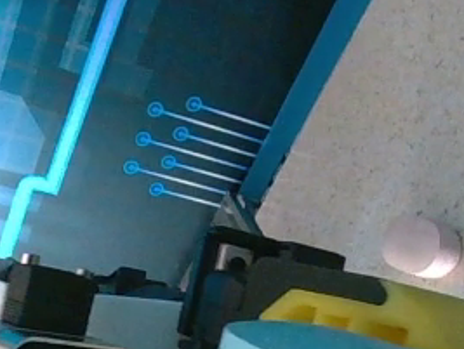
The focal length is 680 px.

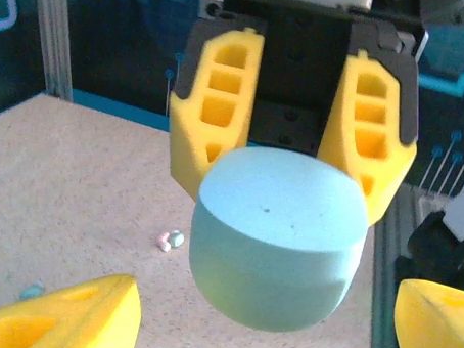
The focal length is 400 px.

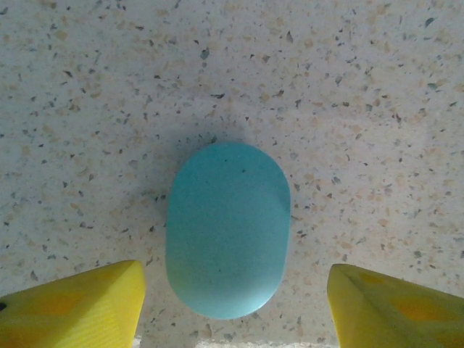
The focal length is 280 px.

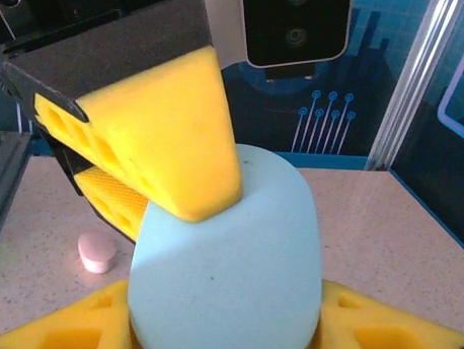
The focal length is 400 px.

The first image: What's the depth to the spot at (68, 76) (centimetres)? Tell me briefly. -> Looks like 70.6 cm.
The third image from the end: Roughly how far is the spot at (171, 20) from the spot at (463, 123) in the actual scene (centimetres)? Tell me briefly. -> It's about 56.1 cm.
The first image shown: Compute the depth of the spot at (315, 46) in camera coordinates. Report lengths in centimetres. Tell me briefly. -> Depth: 76.1 cm.
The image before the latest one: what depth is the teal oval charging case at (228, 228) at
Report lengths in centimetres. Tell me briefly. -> I'd say 9.1 cm.
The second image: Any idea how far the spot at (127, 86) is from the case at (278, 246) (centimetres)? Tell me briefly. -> ~83.9 cm
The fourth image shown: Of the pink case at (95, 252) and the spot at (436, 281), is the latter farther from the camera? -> Yes.
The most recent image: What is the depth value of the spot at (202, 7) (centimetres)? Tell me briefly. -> I'd say 10.9 cm.
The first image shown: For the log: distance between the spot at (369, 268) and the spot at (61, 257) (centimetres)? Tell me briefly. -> It's about 39.3 cm.
